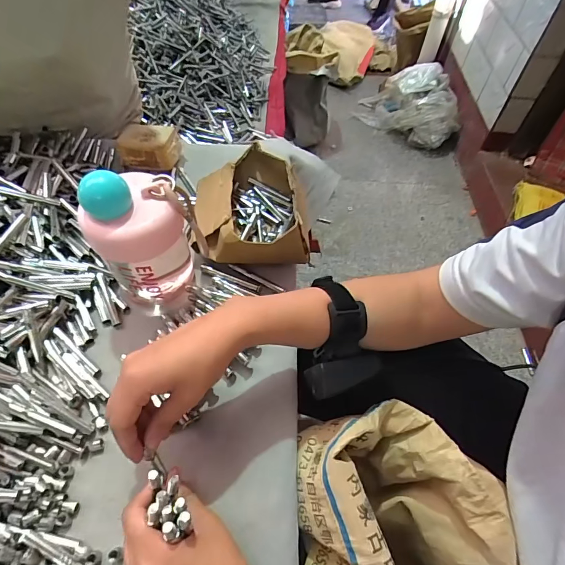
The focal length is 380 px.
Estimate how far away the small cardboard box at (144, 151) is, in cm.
55.4
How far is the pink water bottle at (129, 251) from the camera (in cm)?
38.3
